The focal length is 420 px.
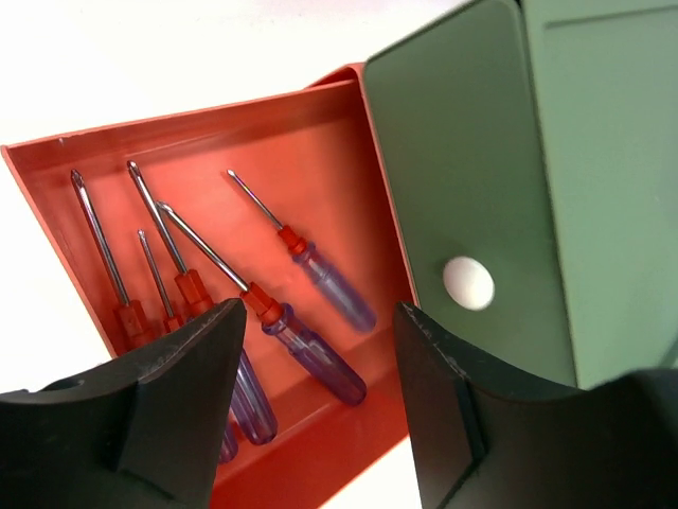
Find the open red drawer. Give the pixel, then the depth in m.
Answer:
(318, 128), 0.241 m

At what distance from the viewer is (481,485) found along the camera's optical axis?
0.07 meters

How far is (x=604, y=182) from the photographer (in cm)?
14.9

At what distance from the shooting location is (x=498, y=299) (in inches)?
6.23

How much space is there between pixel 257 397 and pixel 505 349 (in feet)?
0.42

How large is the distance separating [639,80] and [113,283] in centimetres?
23.2

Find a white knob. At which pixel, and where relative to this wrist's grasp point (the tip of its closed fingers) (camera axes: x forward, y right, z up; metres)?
(468,284), offset (0.009, 0.057, 0.008)

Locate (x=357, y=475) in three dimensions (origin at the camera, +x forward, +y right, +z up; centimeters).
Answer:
(20.4, 1.1, -10.6)

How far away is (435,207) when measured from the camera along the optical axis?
0.539ft

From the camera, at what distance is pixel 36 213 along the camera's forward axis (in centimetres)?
11.8

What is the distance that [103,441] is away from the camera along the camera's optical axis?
61 mm

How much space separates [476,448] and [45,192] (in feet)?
0.58

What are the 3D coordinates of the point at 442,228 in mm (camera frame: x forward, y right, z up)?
(166, 43, 13)

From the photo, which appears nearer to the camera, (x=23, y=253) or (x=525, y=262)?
(x=525, y=262)

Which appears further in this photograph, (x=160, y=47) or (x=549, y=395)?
(x=160, y=47)

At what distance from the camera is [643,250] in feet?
0.57

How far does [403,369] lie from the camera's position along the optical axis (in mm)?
137

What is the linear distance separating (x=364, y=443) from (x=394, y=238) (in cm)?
13.1

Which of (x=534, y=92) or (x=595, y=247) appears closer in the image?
(x=534, y=92)
